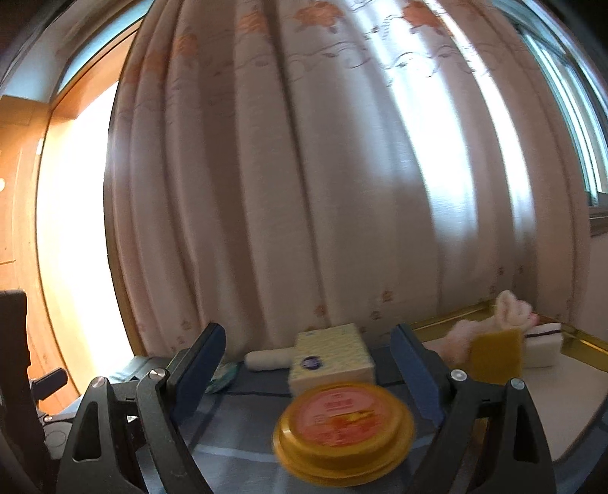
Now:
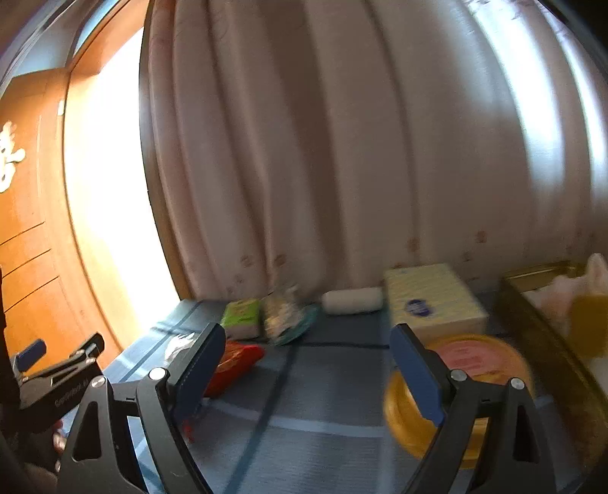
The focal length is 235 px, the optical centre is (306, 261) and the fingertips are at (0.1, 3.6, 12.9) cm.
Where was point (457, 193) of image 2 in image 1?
[358, 261]
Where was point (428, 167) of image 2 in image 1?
[329, 242]
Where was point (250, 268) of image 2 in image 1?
[189, 331]
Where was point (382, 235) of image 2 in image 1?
[292, 304]
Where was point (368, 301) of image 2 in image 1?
[283, 359]
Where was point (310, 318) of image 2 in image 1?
[232, 373]
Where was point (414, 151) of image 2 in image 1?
[316, 230]
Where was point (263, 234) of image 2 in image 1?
[197, 303]
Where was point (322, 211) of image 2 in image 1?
[242, 285]
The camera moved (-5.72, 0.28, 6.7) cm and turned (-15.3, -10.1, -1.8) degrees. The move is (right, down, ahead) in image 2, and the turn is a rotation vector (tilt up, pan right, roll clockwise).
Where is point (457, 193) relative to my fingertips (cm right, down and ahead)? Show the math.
Same point in image 1: (358, 261)
Lens distortion: too large to triangulate
Depth ≈ 24.4 cm
Right of the camera ≈ 19.2 cm
Down from the camera ≈ -8.6 cm
Offset = (right, down, depth) - fingertips = (19.2, -8.6, 24.4) - (0.1, 3.6, 12.9) = (19.1, -12.2, 11.5) cm
Would the fingertips close on that exact spot? no
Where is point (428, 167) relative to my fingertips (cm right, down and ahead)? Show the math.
Same point in image 1: (329, 242)
Lens distortion: too large to triangulate
Depth ≈ 24.2 cm
Right of the camera ≈ 14.9 cm
Down from the camera ≈ -11.5 cm
Offset = (right, down, depth) - fingertips = (14.9, -11.5, 24.2) - (0.1, 3.6, 12.9) = (14.8, -15.1, 11.3) cm
Would the fingertips close on that exact spot? no
